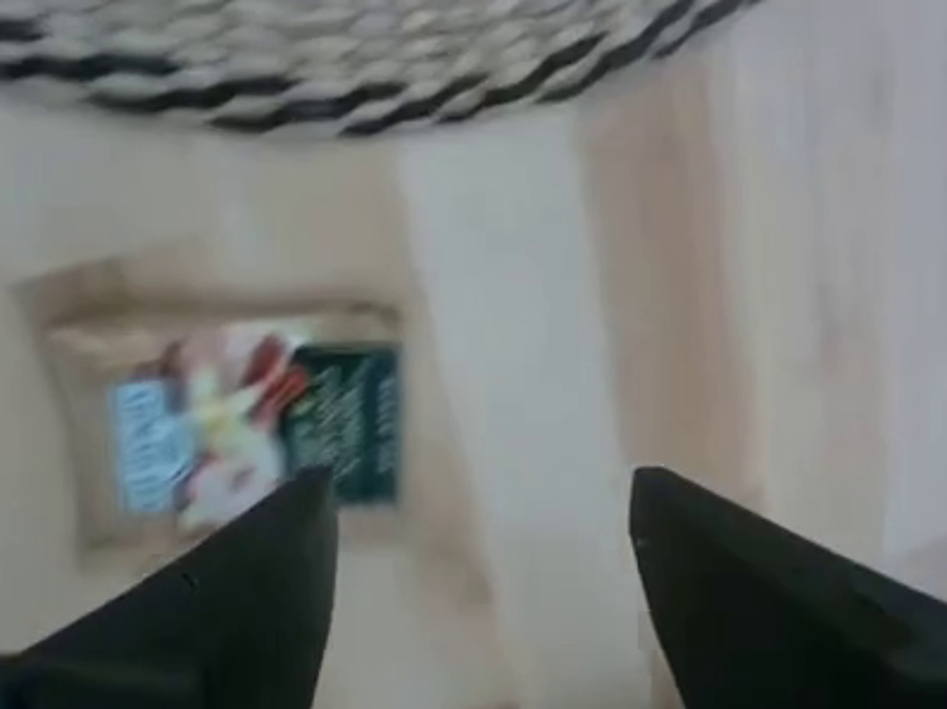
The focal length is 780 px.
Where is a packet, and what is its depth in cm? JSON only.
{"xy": [222, 400], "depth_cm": 18.6}
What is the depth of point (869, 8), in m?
0.196
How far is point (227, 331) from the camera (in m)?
0.182
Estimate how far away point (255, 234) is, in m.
0.177
